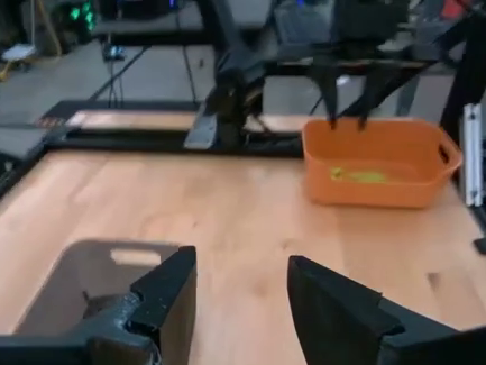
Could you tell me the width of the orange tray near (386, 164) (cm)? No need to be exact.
20
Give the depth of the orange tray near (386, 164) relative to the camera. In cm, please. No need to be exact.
60
